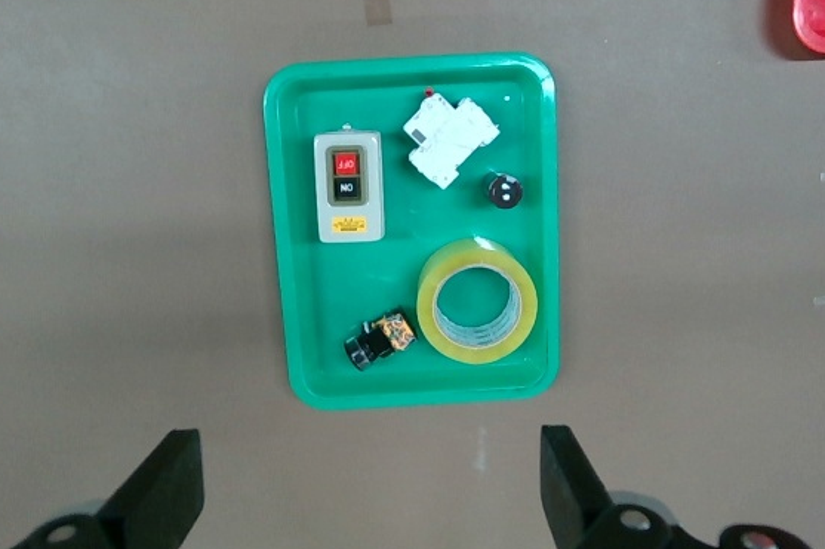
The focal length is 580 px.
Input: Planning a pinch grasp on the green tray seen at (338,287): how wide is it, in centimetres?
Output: 26.8 centimetres
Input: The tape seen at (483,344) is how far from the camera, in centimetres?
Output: 54.2 centimetres
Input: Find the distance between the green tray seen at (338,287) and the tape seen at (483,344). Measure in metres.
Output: 0.153 metres
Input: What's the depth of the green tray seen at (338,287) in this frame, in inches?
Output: 22.6 inches
